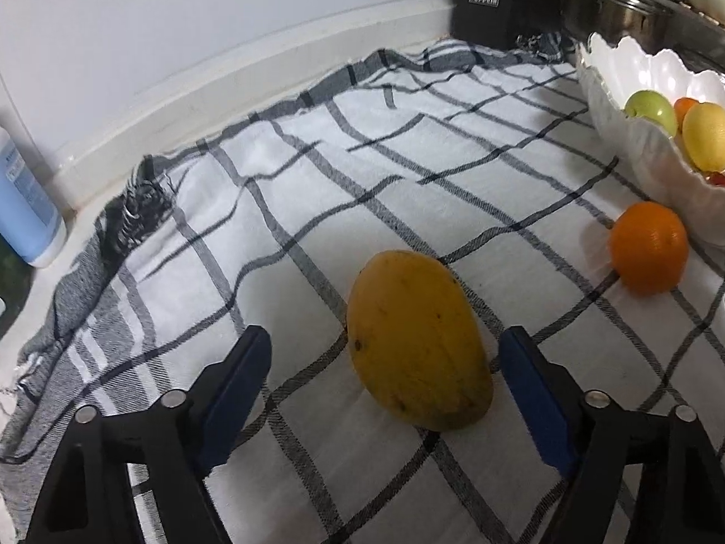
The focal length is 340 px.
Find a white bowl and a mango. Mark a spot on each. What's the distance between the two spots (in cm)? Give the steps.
White bowl: at (612, 68), depth ≈ 24.1 cm
Mango: at (414, 341), depth ≈ 11.2 cm
Gap in the image plane ≈ 28.1 cm
Depth gap = 24.1 − 11.2 = 12.9 cm
Distance = √(gap in the image plane² + depth gap²) = √(28.1² + 12.9²) = 30.9 cm
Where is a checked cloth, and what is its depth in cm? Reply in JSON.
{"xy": [470, 157], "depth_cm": 22.4}
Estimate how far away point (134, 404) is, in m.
0.122
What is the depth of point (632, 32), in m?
0.353
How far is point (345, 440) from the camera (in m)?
0.117
